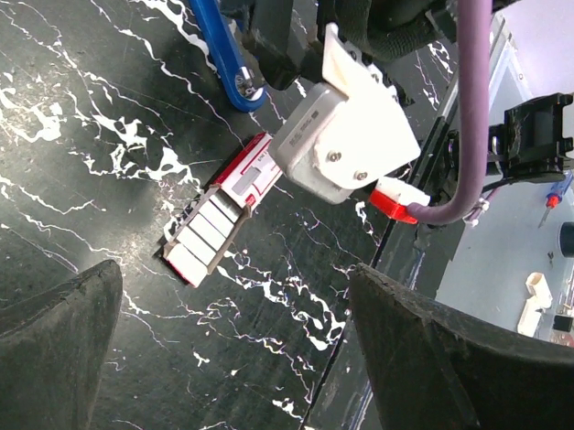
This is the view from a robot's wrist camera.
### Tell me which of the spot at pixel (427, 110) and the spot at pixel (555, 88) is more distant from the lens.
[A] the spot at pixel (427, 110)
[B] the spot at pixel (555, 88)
B

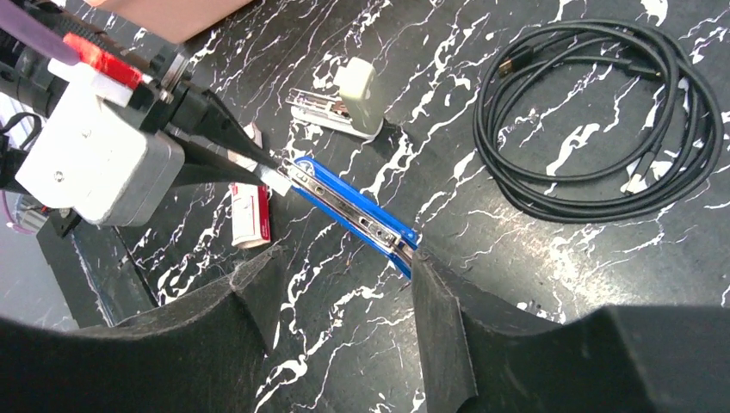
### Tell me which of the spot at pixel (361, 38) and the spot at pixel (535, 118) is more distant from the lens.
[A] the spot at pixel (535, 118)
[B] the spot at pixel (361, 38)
B

